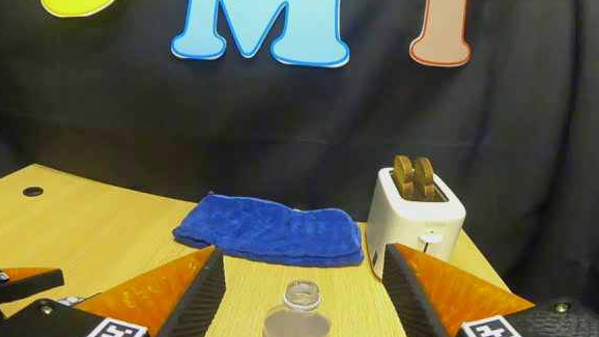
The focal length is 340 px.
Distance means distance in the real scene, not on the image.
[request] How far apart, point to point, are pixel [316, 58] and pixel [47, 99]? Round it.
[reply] ~63 centimeters
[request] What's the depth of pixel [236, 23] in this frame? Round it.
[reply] ~55 centimeters
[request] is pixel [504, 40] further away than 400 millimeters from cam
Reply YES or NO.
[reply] YES
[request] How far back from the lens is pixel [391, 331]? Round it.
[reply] ~40 centimeters
